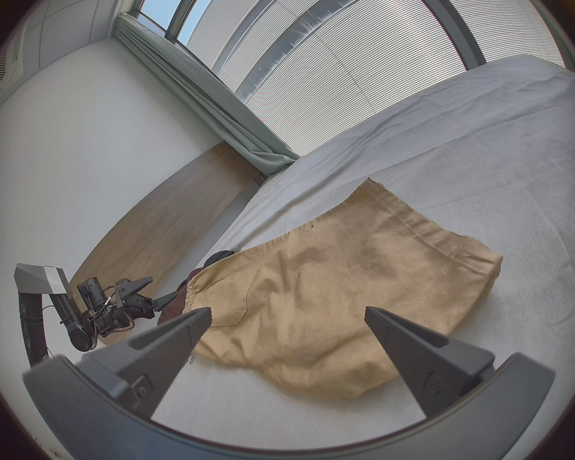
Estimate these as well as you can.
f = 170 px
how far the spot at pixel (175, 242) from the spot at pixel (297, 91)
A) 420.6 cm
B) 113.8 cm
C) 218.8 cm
B) 113.8 cm
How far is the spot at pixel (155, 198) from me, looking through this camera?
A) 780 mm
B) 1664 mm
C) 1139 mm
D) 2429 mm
A) 780 mm
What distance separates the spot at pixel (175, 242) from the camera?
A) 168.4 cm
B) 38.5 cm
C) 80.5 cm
C) 80.5 cm
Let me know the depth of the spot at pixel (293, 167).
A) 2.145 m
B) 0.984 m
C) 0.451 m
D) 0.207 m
B) 0.984 m
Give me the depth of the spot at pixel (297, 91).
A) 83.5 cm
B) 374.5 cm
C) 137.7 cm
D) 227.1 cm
A) 83.5 cm
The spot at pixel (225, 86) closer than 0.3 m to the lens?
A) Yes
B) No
B) No
